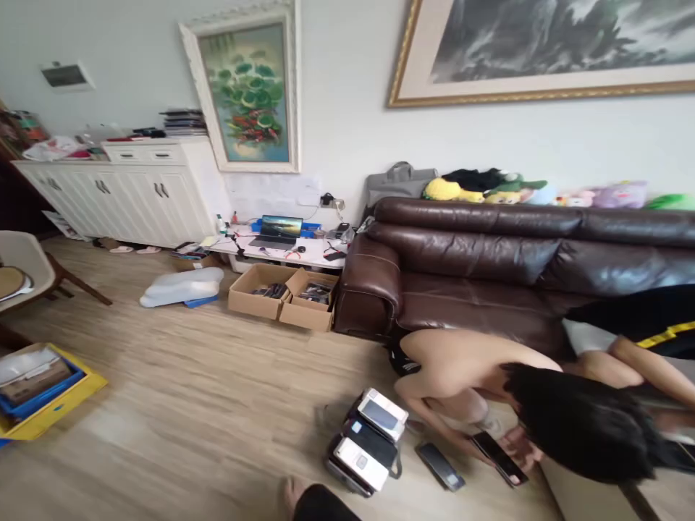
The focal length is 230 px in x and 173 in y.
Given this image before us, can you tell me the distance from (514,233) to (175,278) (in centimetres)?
216.2

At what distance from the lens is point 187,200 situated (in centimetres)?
152.3

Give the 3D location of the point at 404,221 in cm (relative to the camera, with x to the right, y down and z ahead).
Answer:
(34.0, -32.9, 159.2)

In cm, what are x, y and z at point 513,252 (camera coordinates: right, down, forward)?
(98.5, -6.4, 171.3)

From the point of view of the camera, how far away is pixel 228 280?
1893 mm

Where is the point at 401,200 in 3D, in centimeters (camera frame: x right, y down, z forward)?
(32.1, -51.5, 160.0)

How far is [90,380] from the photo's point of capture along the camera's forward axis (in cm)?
91.9

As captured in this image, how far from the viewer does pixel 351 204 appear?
1.775m

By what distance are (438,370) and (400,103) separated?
162.9 centimetres

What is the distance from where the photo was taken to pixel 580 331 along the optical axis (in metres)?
1.410

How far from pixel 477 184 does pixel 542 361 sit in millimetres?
1208

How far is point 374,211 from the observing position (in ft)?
5.442

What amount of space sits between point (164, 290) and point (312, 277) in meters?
1.021

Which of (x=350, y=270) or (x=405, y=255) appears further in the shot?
(x=405, y=255)

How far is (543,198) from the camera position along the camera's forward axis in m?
1.633

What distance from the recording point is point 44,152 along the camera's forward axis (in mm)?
1203

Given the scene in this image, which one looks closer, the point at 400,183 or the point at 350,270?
the point at 350,270

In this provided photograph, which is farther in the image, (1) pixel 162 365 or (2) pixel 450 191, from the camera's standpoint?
(2) pixel 450 191

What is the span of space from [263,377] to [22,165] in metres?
3.051

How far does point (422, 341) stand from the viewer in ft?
3.420

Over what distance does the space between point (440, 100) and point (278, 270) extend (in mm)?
1553
